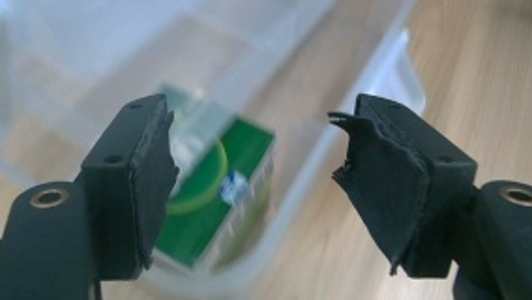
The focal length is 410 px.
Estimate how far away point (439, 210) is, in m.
0.08
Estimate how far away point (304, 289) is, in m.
0.24
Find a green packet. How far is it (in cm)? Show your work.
Location: (218, 203)
Edges: (176, 267), (266, 131)
Span in pixels = √((266 - 176)² + (267 - 131)²) = 163 px
Real span ≈ 8.1 cm
Distance from the camera = focal length · real span / span in pixels = 410 · 8.1 / 163 = 20.4 cm
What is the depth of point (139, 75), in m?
0.34
